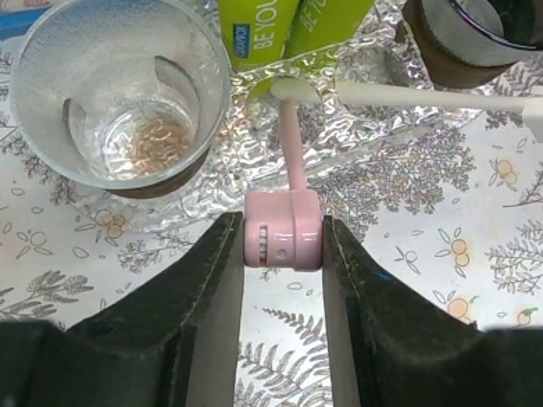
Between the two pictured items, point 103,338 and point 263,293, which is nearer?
point 103,338

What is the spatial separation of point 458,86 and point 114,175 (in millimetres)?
201

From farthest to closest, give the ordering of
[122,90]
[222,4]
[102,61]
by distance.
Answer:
[122,90] > [102,61] > [222,4]

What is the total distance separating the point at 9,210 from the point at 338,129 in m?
0.187

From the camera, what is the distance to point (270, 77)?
0.263 meters

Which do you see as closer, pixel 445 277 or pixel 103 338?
pixel 103 338

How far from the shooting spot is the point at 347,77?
0.260 m

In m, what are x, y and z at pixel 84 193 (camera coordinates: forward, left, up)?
(0.313, 0.106, 0.006)

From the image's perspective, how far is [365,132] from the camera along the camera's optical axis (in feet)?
0.944

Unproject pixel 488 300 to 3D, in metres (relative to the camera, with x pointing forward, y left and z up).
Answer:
(0.331, -0.132, -0.059)

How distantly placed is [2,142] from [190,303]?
0.884ft

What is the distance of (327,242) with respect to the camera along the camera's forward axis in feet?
0.411

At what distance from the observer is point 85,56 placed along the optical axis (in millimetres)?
239

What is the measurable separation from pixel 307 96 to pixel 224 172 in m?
0.088

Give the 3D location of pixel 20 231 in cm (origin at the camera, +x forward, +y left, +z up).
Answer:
(30.7, 13.9, -1.5)

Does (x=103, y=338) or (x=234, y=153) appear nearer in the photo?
(x=103, y=338)

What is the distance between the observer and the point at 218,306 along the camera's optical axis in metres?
0.092

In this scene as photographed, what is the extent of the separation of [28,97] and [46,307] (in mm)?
136

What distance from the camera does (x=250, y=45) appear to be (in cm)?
25.0

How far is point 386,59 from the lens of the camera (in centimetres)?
25.9

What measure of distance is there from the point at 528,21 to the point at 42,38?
0.794 ft

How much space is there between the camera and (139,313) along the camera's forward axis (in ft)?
0.273

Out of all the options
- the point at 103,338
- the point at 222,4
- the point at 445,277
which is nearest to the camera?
the point at 103,338
